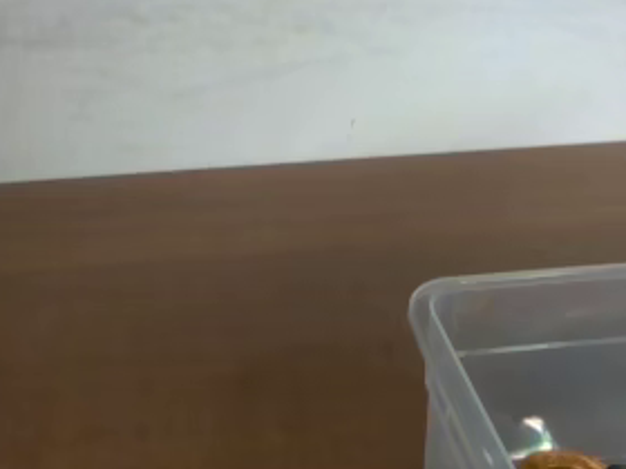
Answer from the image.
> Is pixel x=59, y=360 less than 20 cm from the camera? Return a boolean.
false
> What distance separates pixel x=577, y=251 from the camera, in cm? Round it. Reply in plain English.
From where the picture was taken, pixel x=577, y=251 is about 50 cm away.
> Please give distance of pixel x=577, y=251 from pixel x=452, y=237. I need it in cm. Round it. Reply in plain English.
In the real scene, pixel x=577, y=251 and pixel x=452, y=237 are separated by 8 cm, point to point.
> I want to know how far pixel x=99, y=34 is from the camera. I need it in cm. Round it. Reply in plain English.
In camera coordinates, pixel x=99, y=34 has a depth of 56 cm.
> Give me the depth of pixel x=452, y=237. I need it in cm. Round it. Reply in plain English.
Pixel x=452, y=237 is at a depth of 52 cm.
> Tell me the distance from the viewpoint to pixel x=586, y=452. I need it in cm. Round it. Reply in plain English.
Pixel x=586, y=452 sits 33 cm from the camera.
